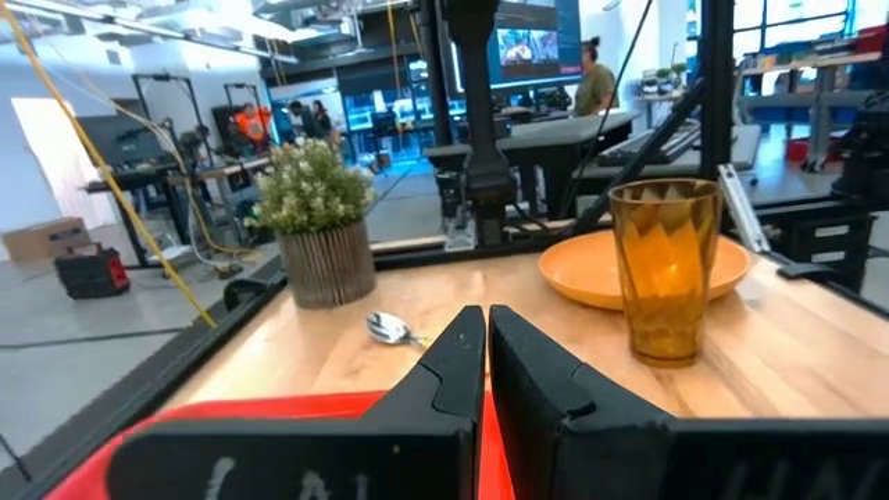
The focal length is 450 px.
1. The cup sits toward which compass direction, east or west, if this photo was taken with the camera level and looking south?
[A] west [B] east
[A]
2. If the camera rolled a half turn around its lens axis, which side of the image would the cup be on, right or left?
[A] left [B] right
[A]
